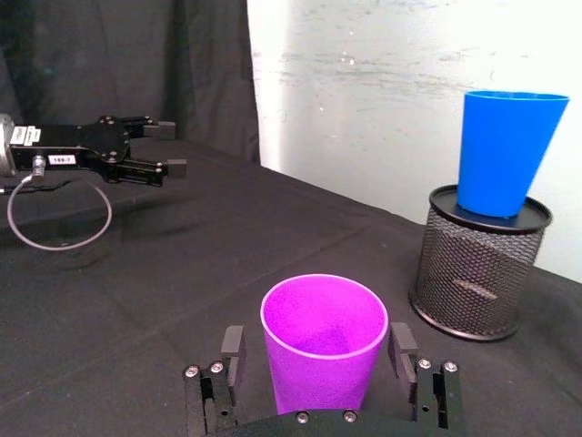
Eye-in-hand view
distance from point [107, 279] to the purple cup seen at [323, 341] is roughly 22.9 centimeters
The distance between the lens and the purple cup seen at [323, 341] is 21.6 centimeters.
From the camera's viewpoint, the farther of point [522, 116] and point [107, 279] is point [107, 279].
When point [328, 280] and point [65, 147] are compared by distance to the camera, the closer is point [328, 280].
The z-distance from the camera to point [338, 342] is 21.3 centimeters.
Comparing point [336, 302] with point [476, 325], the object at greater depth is point [476, 325].
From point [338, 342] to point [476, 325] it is 12.6 centimeters.
